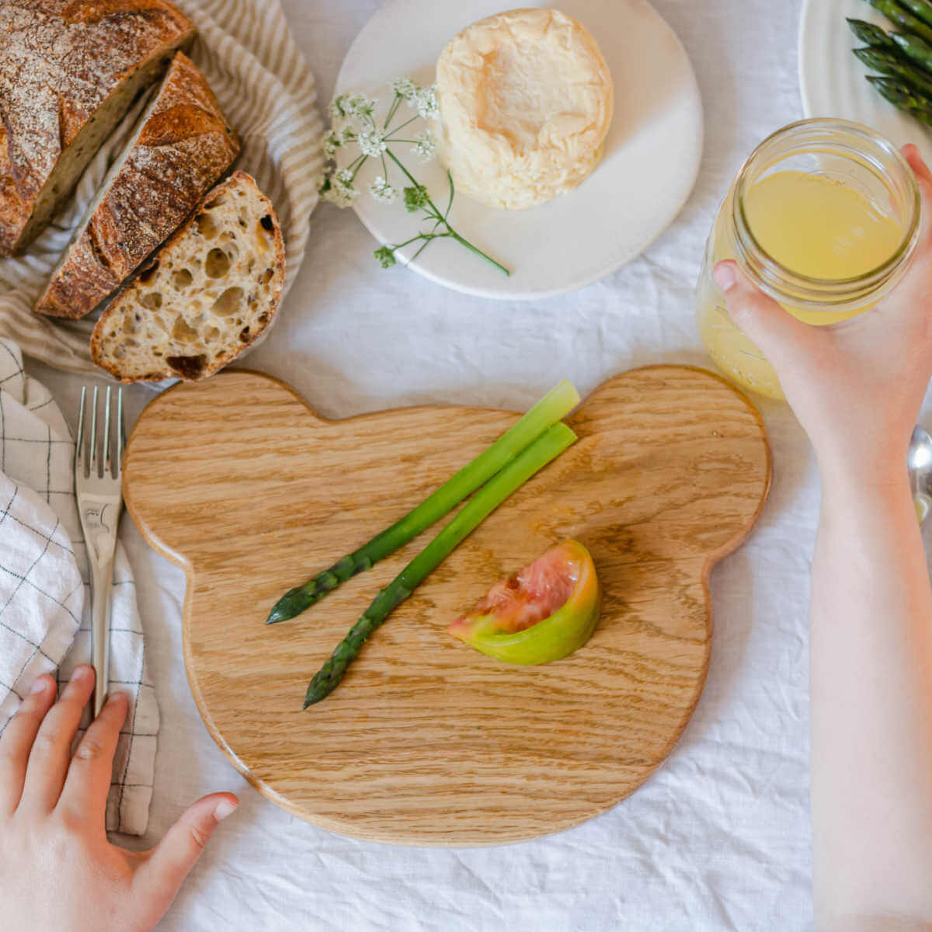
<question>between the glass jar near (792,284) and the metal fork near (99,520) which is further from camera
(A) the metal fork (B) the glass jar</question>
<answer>A</answer>
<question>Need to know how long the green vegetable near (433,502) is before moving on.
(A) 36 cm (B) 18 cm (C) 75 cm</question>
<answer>B</answer>
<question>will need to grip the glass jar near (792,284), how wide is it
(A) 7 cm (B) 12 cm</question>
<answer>A</answer>
